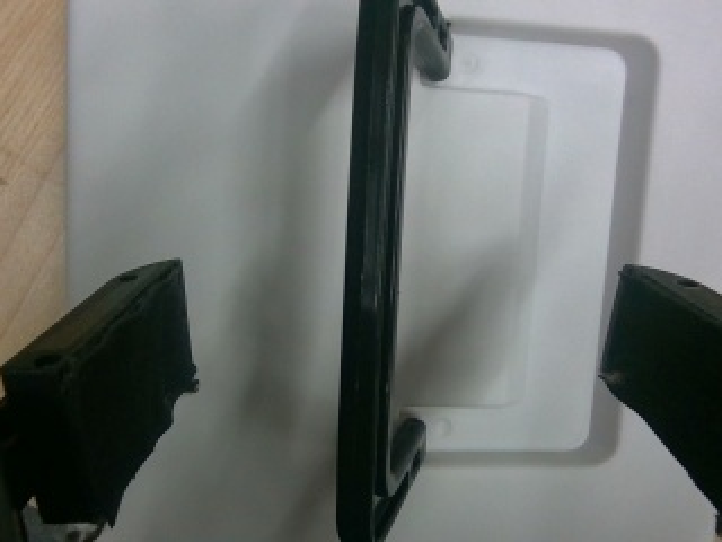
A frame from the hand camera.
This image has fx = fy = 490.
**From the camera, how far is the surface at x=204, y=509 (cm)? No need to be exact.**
I'd say 13cm.

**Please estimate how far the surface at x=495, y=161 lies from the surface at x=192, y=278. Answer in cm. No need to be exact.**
I'd say 9cm.

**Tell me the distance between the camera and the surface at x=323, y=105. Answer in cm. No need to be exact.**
Roughly 12cm.

